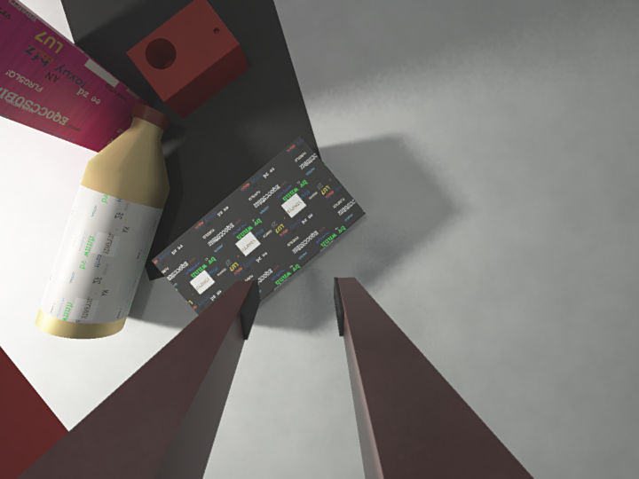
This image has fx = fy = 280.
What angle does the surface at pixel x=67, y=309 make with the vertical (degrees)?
79
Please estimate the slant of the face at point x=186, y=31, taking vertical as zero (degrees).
90
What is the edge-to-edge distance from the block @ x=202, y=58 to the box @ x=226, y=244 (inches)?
4
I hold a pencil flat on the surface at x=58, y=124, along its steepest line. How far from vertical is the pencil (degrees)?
0
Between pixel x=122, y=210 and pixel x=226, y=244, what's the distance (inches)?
4
